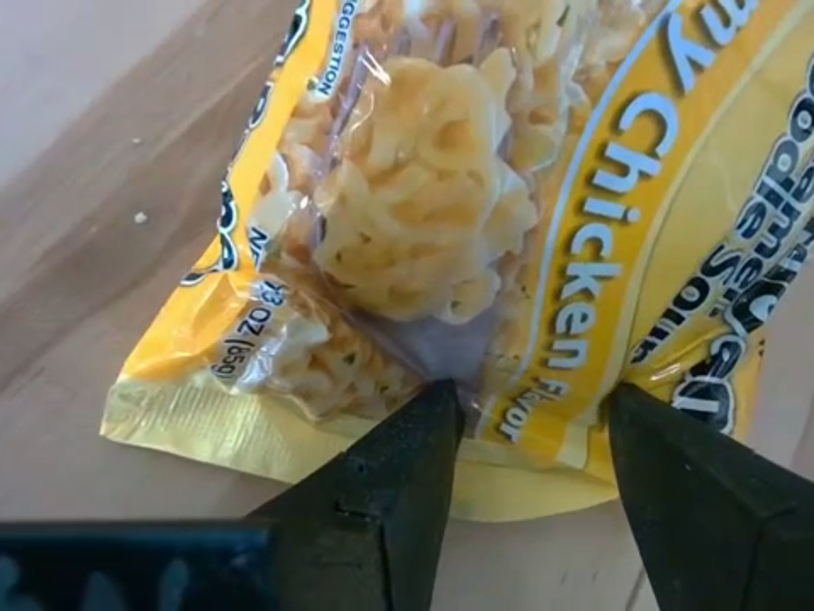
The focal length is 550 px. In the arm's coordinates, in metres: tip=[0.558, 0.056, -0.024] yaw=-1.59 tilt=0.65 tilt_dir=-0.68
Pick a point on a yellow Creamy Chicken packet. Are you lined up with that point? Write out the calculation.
Yellow Creamy Chicken packet: at (535, 175)
Where the gripper would land if lowered vertically: (531, 406)
Gap right in the picture ≈ -0.017 m
Gap up in the picture ≈ 0.033 m
Picture right, in the arm's axes = (cos(yaw), sin(yaw)) = (cos(-1.59), sin(-1.59)) = (-0.019, -1.000)
Picture up, in the arm's axes = (-sin(yaw), cos(yaw)) = (1.000, -0.019)
Move = gap right × picture right + gap up × picture up = -0.017 × (-0.019, -1.000) + 0.033 × (1.000, -0.019) = (0.033, 0.016) m
Goal = tip + move = (0.558, 0.056) + (0.033, 0.016) = (0.591, 0.072) m
Distance to move = √(0.033² + 0.016²) = 0.037 m
Lined up (within 0.02 m)? 0.037 ≥ 0.02, so no
